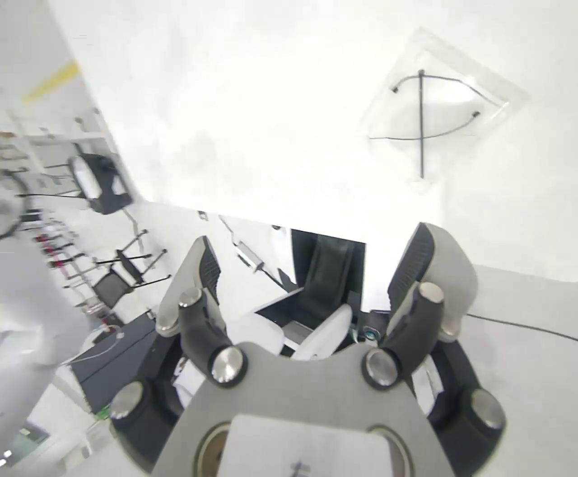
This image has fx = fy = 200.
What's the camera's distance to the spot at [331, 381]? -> Roughly 5.4 centimetres from the viewpoint.
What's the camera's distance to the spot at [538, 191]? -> Roughly 17.7 centimetres from the viewpoint.
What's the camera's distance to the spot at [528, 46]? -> Roughly 14.9 centimetres from the viewpoint.
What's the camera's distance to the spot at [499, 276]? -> Roughly 81.4 centimetres from the viewpoint.
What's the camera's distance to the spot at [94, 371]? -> Roughly 352.2 centimetres from the viewpoint.
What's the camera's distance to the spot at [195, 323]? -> Roughly 7.0 centimetres from the viewpoint.
